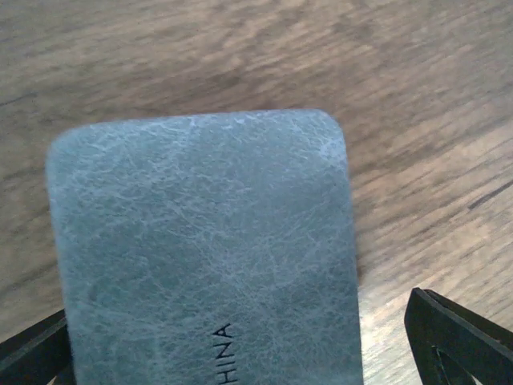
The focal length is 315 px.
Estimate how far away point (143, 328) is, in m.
0.066
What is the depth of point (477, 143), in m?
0.117
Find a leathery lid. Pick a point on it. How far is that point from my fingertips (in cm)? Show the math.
Where the fingertips would meet: pixel (261, 309), depth ~ 9.5 cm
Leathery lid: pixel (201, 241), depth ~ 6.7 cm
Forward = object depth - fingertip depth = 6.7 - 9.5 = -2.8 cm
Right of the fingertips ~ -1.3 cm
Down from the fingertips ~ -2.5 cm
Total distance = sqrt(forward**2 + right**2 + down**2) = sqrt((-2.8)**2 + (-1.3)**2 + (-2.5)**2) = 4.0 cm
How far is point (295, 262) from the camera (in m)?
0.072
